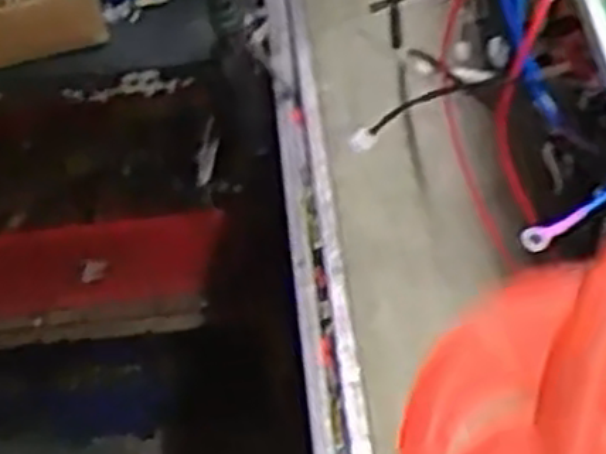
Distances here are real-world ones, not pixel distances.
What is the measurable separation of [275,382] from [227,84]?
615 millimetres

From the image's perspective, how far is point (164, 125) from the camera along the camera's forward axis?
130.7 cm

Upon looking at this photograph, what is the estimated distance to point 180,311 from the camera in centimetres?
122.9

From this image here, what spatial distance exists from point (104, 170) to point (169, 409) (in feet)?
1.280

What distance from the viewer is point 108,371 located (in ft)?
4.918

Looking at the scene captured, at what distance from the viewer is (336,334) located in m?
0.776

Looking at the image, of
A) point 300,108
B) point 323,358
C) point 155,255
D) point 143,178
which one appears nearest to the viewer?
point 323,358

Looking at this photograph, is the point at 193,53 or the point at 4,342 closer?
the point at 193,53

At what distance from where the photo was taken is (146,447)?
4.920ft

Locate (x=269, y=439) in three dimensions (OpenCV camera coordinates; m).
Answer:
(-0.047, 0.299, 1.454)

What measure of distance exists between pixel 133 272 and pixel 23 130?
233 mm

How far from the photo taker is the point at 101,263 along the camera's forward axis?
120.5 centimetres

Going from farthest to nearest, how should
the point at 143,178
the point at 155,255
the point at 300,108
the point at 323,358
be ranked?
the point at 143,178
the point at 155,255
the point at 300,108
the point at 323,358

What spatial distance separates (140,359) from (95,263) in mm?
332

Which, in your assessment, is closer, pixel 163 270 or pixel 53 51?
pixel 53 51

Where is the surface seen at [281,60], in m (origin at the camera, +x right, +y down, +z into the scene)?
(-0.021, -0.156, 0.952)

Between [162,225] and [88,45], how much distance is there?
11.26 inches

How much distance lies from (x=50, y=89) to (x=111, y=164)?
378mm

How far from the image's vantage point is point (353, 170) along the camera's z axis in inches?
34.06

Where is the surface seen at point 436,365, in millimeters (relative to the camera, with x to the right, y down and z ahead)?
(23, 24, 180)

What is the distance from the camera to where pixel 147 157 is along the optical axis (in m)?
1.314

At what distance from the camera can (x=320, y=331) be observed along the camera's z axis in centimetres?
78.2

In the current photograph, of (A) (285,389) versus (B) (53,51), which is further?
(A) (285,389)
